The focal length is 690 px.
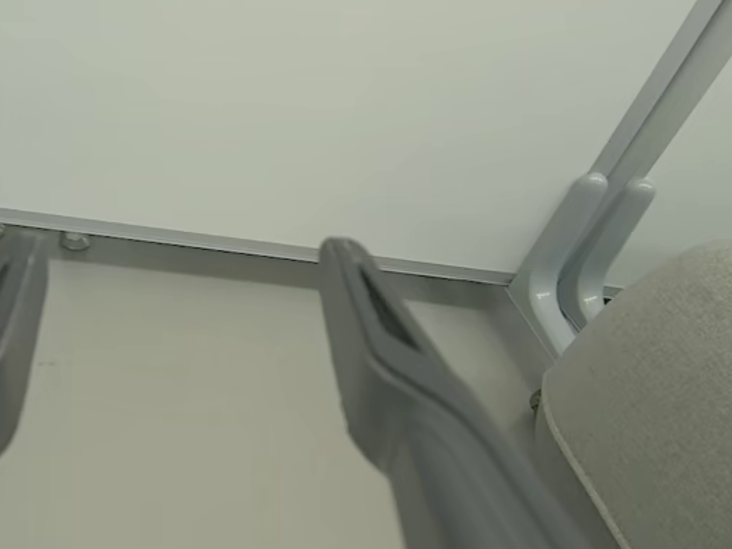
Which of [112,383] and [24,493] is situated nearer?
[24,493]

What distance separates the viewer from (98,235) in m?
0.757

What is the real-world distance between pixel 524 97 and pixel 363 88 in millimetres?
161

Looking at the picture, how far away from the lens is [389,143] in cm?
73.8

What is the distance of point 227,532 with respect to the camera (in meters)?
0.555

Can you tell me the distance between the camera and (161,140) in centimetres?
66.7

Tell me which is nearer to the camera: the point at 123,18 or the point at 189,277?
the point at 123,18

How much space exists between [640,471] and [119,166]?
20.62 inches

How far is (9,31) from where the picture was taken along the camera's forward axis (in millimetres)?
553

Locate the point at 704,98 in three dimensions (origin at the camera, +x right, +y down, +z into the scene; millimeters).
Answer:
(323, -173, 786)

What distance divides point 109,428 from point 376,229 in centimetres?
37.5

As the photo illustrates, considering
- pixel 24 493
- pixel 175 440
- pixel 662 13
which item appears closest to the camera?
pixel 24 493

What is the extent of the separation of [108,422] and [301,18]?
40.2 cm

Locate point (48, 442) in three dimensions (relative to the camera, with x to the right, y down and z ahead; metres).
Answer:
(-0.262, 0.144, 0.539)

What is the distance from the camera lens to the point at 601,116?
77.8 centimetres

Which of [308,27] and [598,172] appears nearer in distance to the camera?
[308,27]

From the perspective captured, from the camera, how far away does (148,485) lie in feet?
1.817

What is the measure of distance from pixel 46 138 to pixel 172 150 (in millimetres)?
127

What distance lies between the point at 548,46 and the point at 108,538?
591mm

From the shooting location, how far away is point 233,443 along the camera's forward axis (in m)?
0.628

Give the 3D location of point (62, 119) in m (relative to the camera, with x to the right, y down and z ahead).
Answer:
(-0.287, -0.152, 0.622)

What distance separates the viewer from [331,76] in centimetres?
67.3

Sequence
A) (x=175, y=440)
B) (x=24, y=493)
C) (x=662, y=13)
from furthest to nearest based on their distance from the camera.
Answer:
(x=662, y=13)
(x=175, y=440)
(x=24, y=493)
